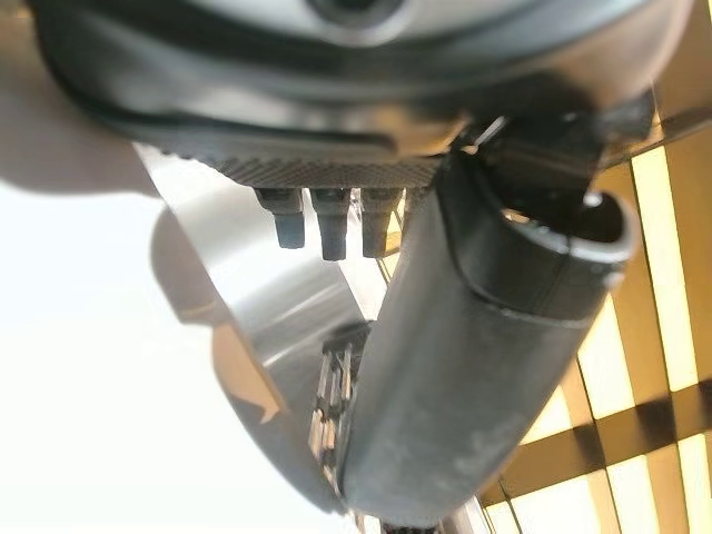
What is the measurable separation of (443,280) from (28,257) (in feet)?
0.244

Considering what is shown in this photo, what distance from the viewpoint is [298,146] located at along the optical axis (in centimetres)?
6.1

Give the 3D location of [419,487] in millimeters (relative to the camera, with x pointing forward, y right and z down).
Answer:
(80, 11, 48)

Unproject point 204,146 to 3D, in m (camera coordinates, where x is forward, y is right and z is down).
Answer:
(0.061, -0.030, -0.024)

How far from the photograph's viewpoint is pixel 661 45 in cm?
4.5

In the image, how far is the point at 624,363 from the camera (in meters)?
0.765

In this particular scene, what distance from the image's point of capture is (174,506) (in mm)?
67

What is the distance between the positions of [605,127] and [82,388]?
0.099 metres

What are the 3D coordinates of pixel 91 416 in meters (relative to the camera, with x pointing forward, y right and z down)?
(0.061, -0.050, 0.024)

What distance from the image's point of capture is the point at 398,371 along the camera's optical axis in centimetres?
6.7

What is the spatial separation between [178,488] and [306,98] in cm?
7.9

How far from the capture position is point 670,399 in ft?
2.394

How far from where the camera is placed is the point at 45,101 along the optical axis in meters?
0.073

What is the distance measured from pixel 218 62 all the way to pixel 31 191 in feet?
0.171

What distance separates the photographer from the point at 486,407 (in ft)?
0.203

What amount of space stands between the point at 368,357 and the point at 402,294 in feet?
0.073

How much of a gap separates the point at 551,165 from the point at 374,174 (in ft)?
0.147

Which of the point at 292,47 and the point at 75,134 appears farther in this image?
the point at 75,134

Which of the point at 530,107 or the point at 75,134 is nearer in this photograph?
the point at 530,107

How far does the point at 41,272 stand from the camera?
2.43 inches

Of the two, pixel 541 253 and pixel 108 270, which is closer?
pixel 541 253
